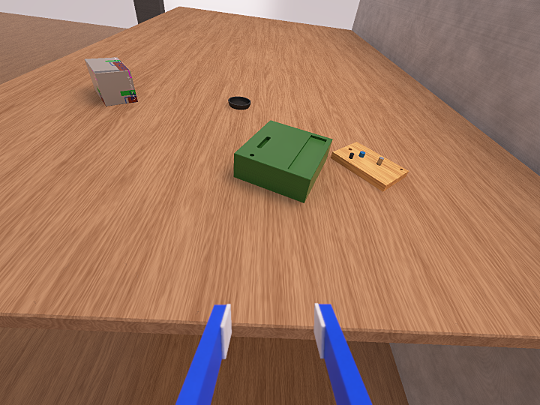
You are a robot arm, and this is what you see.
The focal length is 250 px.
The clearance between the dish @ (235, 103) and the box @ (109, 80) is 0.19 m.
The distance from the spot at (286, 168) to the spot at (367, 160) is 0.17 m.
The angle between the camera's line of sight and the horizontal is 43 deg.
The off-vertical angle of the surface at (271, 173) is 0 deg.
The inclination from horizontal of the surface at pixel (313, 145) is 0 deg.
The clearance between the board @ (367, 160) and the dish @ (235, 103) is 0.23 m.
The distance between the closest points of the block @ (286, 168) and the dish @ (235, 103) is 0.14 m.
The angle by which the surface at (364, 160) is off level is 2 deg.
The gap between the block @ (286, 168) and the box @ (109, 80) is 0.29 m.
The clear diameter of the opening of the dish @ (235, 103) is 0.04 m.
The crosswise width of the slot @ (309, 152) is 0.03 m.
